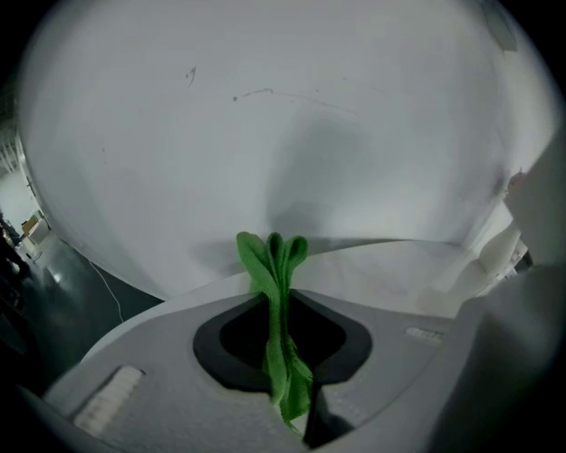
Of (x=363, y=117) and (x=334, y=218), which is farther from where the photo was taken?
(x=334, y=218)

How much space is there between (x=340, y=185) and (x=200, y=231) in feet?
0.79

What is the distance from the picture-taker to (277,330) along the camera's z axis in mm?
96

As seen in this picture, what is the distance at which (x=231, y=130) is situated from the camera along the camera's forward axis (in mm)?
130

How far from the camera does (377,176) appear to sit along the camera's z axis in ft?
0.52

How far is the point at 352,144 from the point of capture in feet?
0.45

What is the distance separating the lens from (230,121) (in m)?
0.12

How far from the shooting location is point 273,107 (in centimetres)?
11.6

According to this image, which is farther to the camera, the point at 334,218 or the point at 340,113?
the point at 334,218

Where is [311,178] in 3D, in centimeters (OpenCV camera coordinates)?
(3.7, -6.1, 16.5)

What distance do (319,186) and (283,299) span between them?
0.14 m

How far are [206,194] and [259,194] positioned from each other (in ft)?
0.27

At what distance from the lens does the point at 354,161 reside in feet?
0.49

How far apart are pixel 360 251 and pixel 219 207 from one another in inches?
8.97

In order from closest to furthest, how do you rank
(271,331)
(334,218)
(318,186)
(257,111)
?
(271,331)
(257,111)
(318,186)
(334,218)

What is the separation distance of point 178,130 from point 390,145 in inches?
10.56

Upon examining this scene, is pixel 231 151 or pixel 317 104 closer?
pixel 317 104

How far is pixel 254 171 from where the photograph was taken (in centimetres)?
16.2

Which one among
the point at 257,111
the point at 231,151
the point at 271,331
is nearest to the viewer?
the point at 271,331

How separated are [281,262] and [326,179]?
12.2 cm

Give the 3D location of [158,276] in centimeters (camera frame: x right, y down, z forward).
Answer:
(-33.9, 14.0, 28.2)

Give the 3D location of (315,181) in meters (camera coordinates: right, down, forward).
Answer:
(0.042, -0.057, 0.168)

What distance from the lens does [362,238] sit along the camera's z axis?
0.733 ft
